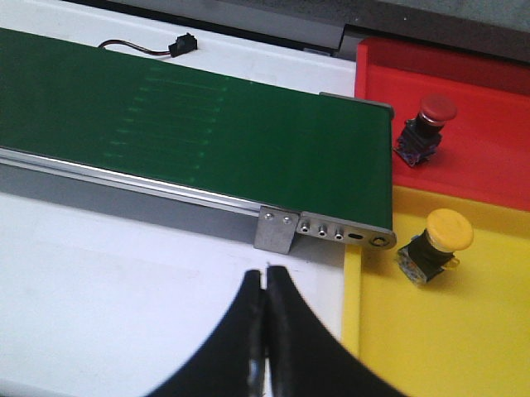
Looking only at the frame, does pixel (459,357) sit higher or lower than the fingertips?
lower
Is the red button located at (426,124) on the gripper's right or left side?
right
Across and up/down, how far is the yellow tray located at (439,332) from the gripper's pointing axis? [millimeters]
right: 148 mm, down: 169 mm
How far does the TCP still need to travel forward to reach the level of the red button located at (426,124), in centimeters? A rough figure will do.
roughly 32 cm
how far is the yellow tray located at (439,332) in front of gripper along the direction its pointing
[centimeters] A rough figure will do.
roughly 19 cm
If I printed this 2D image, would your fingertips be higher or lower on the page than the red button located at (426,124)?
lower
